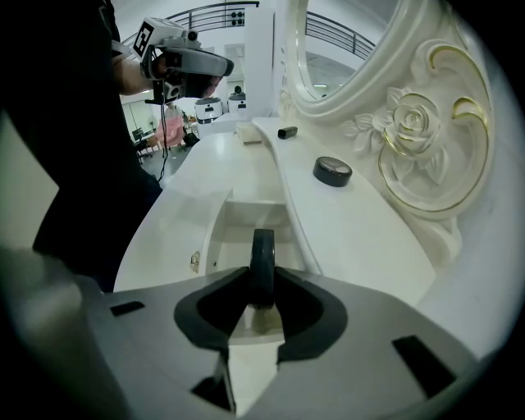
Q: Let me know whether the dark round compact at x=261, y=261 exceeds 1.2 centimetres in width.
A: yes
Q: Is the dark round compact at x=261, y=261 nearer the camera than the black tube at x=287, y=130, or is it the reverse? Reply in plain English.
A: Measured from the camera, the closer of the dark round compact at x=261, y=261 and the black tube at x=287, y=130 is the dark round compact.
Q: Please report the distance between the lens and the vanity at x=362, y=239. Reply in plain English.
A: The vanity at x=362, y=239 lies at roughly 9.0 centimetres from the camera.
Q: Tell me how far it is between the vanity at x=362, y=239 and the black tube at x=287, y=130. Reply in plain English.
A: The black tube at x=287, y=130 lies at a distance from the vanity at x=362, y=239 of about 26.2 centimetres.
